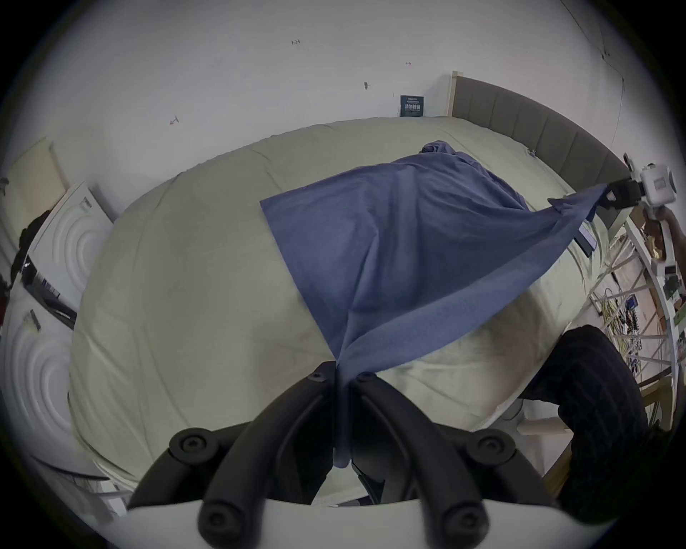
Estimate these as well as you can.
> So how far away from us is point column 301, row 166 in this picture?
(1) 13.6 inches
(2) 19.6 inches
2
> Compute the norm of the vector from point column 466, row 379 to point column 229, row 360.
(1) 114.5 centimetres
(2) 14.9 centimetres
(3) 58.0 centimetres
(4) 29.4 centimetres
4
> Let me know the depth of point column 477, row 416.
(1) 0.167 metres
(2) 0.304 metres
1
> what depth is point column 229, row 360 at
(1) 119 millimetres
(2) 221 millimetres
2
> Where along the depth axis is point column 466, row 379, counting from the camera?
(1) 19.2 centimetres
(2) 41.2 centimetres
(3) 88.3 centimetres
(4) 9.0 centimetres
1
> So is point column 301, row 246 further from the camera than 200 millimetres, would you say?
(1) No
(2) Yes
2
